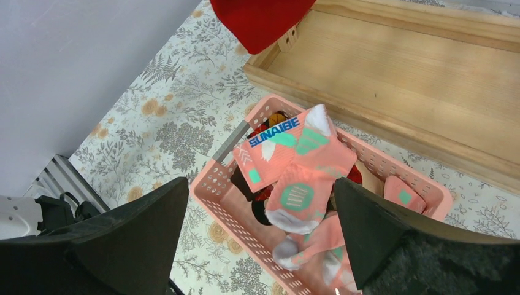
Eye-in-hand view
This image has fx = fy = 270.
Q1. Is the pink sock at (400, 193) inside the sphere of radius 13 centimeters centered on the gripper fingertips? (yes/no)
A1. No

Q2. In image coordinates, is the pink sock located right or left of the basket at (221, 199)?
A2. right

